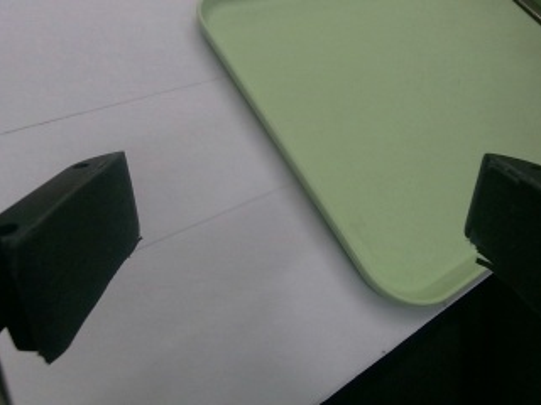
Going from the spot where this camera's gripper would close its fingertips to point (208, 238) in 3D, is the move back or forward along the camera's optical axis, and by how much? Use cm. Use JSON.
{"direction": "forward", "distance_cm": 8.6}

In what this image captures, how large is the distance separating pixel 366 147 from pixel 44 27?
22.3 centimetres

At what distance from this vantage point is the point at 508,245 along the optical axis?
8.2 centimetres

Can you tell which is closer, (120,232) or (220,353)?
(120,232)

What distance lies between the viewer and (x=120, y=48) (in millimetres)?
242

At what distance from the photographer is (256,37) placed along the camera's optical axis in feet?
0.90

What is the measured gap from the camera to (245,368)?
168 mm

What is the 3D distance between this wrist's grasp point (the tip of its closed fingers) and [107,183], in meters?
0.05

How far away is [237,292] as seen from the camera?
184 millimetres

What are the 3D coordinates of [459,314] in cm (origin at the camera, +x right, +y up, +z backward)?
(10.7, -6.4, -20.6)

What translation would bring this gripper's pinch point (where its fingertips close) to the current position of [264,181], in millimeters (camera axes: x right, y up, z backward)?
(-10, 8, -111)

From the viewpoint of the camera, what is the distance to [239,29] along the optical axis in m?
0.28

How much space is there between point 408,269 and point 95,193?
0.18 metres

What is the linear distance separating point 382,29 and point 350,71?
6.9cm

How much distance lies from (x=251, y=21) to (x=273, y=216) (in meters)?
0.17

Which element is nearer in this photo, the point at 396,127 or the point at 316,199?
the point at 316,199

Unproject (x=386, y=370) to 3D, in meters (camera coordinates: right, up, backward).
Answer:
(0.058, -0.084, -0.182)

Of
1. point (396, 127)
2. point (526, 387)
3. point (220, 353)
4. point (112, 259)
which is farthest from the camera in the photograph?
point (396, 127)

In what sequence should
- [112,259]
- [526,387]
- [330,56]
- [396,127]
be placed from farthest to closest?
[330,56]
[396,127]
[526,387]
[112,259]

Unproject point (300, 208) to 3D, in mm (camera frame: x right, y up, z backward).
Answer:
(17, -3, -215)

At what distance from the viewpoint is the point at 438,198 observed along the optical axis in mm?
240

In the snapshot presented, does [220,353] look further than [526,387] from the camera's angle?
No

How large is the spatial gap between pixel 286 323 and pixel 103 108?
161mm

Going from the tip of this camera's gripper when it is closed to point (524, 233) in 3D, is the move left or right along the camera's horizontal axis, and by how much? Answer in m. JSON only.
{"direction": "right", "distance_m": 0.048}

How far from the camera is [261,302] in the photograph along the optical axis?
18.4 centimetres

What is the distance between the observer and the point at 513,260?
8.1 cm
